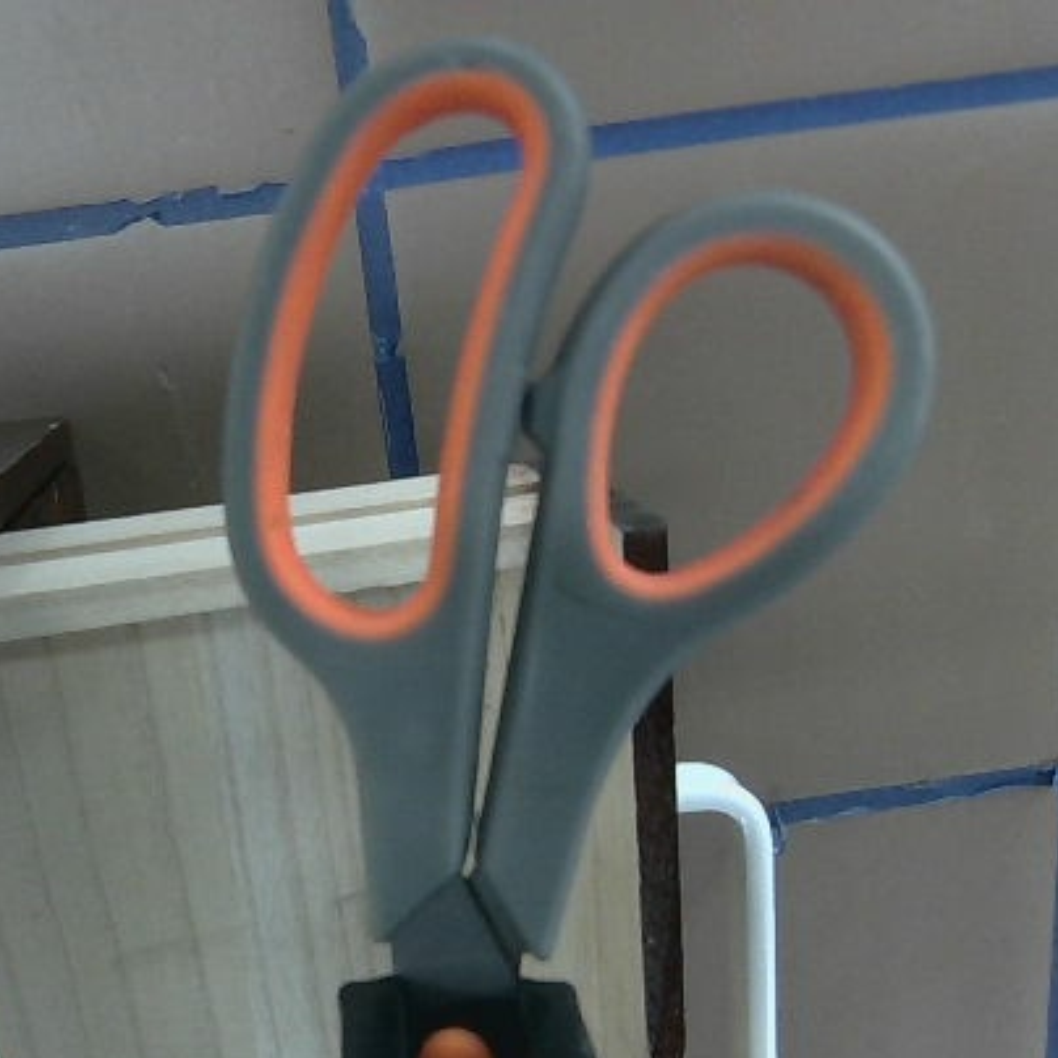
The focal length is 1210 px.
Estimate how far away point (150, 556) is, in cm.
28.6
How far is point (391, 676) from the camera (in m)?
0.14
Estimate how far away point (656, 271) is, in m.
0.13
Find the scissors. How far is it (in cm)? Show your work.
Location: (603, 629)
Edge pixels: (248, 317), (695, 645)
Size in the image = √((695 − 248)² + (645 − 317)²) = 554 px
True size ≈ 6.4 cm
Depth = focal length × true size ÷ size in the image = 1210 × 6.4 ÷ 554 = 14.0 cm
